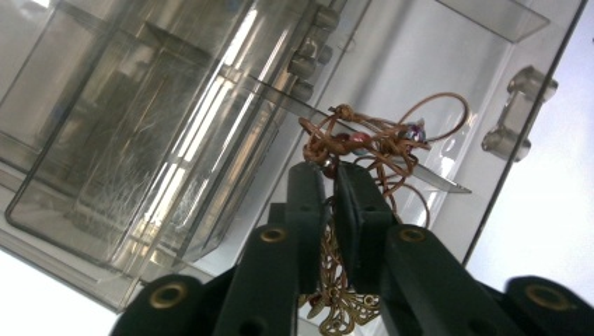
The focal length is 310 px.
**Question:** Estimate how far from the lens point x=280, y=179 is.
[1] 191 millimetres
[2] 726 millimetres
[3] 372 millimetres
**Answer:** [1] 191 millimetres

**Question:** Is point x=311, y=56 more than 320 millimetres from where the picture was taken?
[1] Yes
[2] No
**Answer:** [2] No

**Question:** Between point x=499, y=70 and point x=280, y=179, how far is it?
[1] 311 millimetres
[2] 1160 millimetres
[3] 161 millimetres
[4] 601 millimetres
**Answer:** [3] 161 millimetres

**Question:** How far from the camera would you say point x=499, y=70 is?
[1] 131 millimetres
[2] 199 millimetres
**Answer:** [2] 199 millimetres

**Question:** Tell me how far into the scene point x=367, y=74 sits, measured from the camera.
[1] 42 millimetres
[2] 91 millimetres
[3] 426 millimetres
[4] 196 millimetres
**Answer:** [4] 196 millimetres

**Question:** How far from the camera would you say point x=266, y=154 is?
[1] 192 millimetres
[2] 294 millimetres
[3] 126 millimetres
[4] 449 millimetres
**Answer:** [1] 192 millimetres

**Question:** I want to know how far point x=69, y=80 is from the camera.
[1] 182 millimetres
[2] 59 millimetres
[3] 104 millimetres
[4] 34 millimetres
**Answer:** [1] 182 millimetres

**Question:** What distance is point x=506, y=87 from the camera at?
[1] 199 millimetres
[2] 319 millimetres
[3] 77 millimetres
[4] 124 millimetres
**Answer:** [1] 199 millimetres

